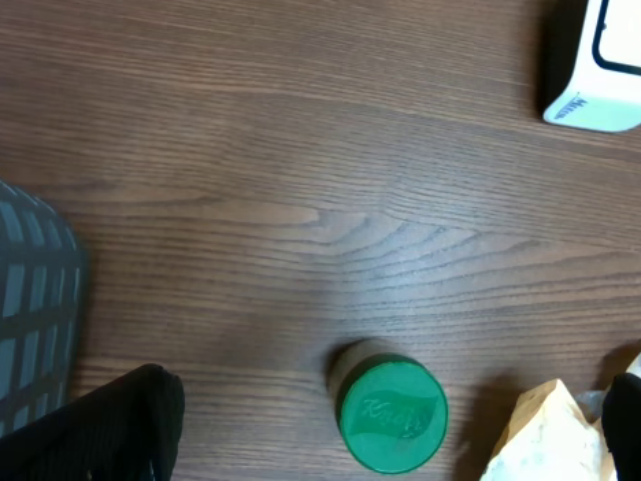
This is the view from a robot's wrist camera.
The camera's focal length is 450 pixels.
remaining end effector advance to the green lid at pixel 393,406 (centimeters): 12
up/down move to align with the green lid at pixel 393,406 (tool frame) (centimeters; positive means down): 13
